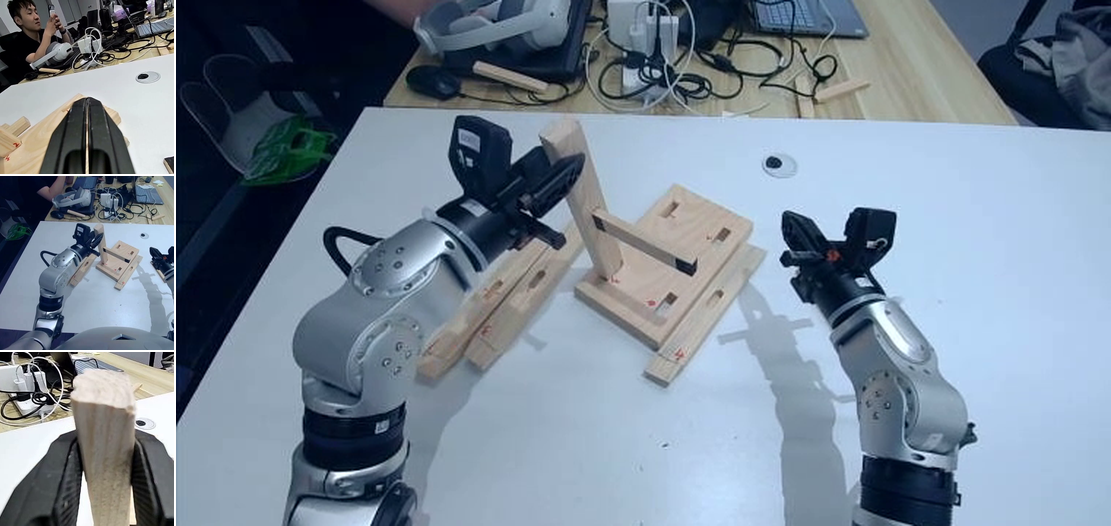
| the surface at [157, 472]–the surface at [93, 453] distance | 3 cm |
| depth at the leg at pixel [104, 455] | 8 cm |
| the surface at [120, 521] z distance from camera | 10 cm |
| closer to viewer the surface at [93, 453] vs the surface at [166, 426] | The surface at [93, 453] |
| depth at the surface at [157, 472] | 6 cm |
| the surface at [102, 366] z-depth | 83 cm |
| viewer distance to the surface at [41, 392] | 52 cm |
